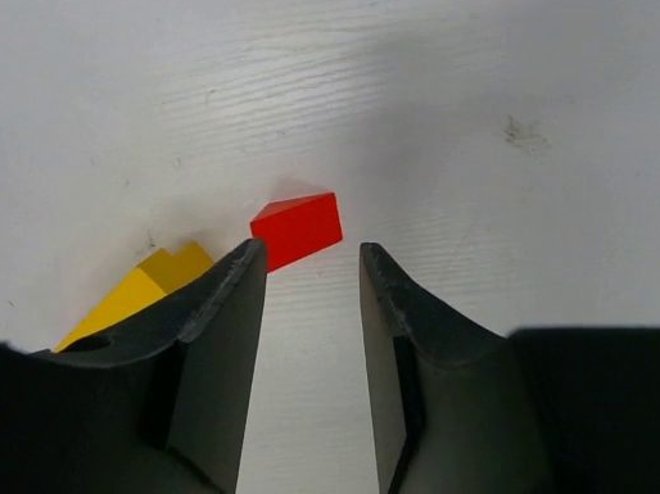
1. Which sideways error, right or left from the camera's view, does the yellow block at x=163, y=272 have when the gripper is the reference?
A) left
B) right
A
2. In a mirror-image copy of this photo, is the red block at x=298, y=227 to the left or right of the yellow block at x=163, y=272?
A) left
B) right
A
